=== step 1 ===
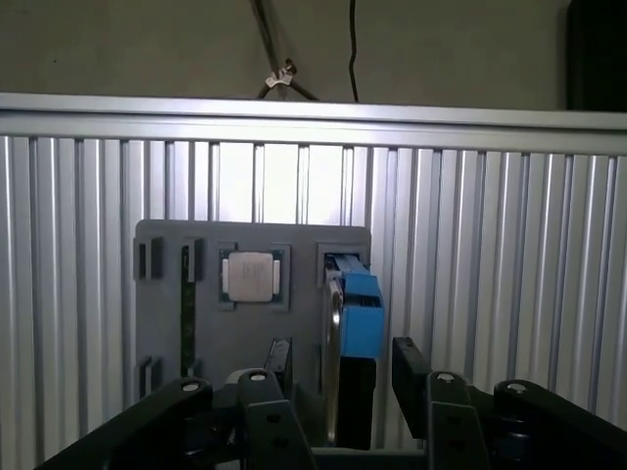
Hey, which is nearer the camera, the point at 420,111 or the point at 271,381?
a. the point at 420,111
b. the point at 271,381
b.
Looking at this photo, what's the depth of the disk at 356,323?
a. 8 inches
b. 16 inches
a.
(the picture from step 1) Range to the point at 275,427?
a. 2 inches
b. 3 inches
b.
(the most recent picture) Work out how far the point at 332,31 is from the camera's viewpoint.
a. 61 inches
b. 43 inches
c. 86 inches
b.
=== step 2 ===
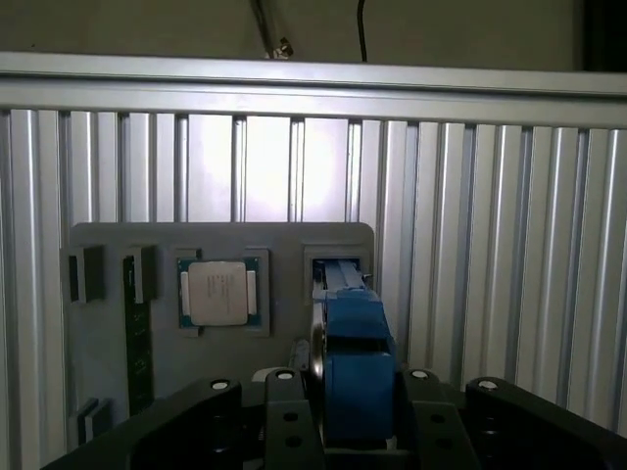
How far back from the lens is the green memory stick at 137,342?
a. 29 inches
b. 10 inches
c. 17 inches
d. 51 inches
b.
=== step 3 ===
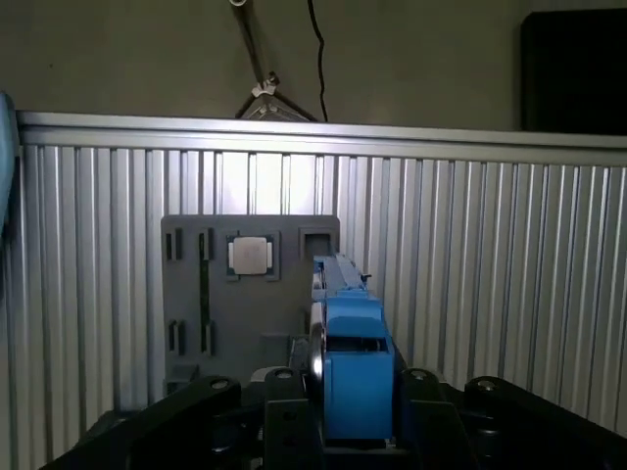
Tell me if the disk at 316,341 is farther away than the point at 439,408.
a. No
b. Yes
b.
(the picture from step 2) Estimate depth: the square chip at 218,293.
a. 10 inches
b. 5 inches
a.
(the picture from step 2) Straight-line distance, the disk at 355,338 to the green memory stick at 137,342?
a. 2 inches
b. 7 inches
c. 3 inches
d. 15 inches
b.
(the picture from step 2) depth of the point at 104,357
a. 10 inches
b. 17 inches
a.
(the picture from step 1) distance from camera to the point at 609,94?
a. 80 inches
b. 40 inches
b.
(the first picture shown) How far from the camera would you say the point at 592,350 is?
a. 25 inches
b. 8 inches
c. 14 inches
c.
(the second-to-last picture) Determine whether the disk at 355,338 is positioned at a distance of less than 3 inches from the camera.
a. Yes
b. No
b.
